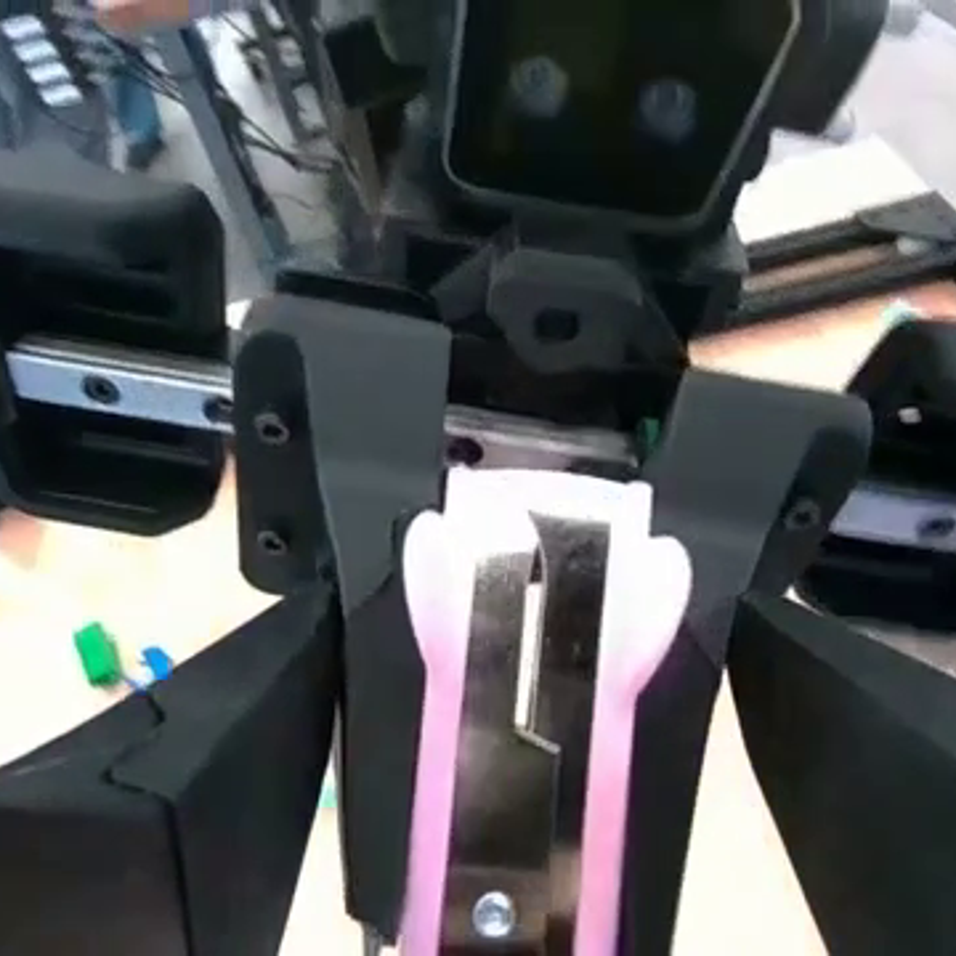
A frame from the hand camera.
I need to know whether the pink remover at pixel 532,636 is less than 0.4 inches from the hand's fingertips. Return a boolean.
False

